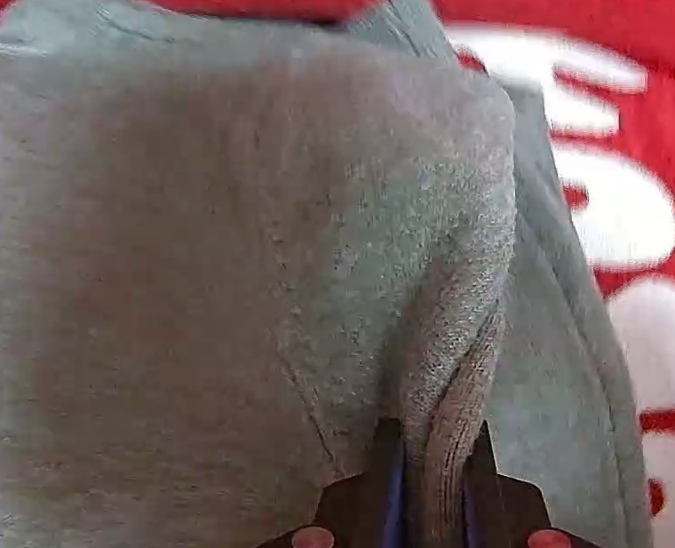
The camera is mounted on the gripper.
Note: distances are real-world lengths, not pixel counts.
Determine the distance from pixel (293, 448) to pixel (516, 27).
20.7 centimeters
I want to know how far pixel (430, 518) is from the camera.
10.2 centimeters
Tell me how far into the scene pixel (58, 455) sits, measured from the camera.
12.5 centimeters
Find the distance between pixel (58, 455) and pixel (430, 518).
9.5 centimeters
Depth-wise, how much farther is pixel (516, 27) than pixel (124, 533)?
10.8 centimeters
Now find how far pixel (124, 533) is from pixel (580, 362).
13.3 centimeters
Estimate depth: pixel (105, 524).
11.9 centimeters
Give the depth of pixel (293, 448) relative to the camera.
12.9 centimeters
